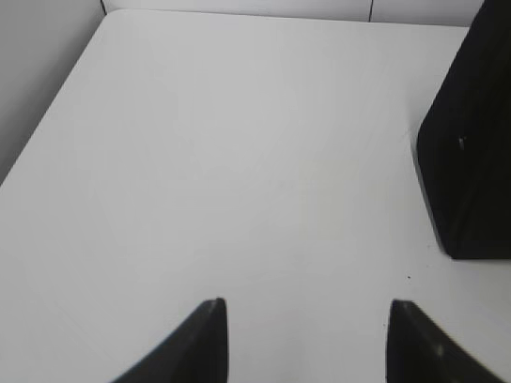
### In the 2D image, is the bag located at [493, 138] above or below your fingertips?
above

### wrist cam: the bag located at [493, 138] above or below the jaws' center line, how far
2 millimetres up

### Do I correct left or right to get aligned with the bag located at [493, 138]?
right

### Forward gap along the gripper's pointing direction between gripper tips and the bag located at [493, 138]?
about 241 millimetres

